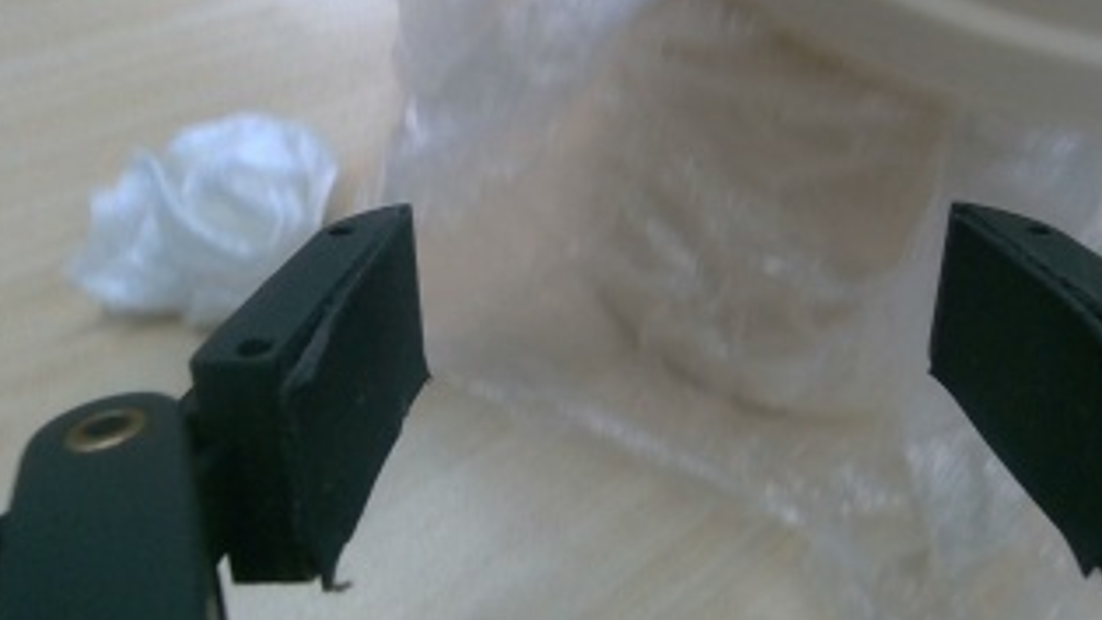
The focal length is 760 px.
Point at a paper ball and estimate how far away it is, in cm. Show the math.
Pixel: (218, 211)
Endpoints: (106, 305), (300, 123)
Span in the image = √((300 - 106)² + (305 - 123)²) = 266 px
Real span ≈ 7.4 cm
Distance = focal length × real span / span in the image = 760 × 7.4 / 266 = 21.1 cm
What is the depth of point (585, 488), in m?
0.188
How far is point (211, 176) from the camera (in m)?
0.204
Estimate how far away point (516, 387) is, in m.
0.202
